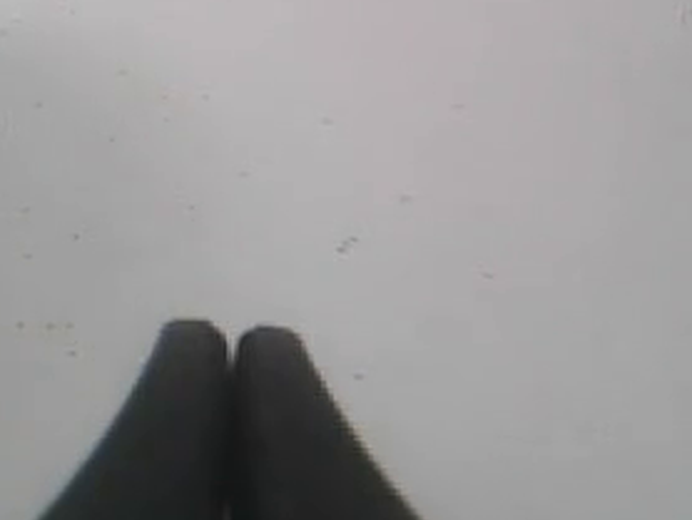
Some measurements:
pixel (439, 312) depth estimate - 34.2 centimeters.
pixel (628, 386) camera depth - 32.5 centimeters.
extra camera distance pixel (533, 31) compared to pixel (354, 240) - 7.4 centimeters.
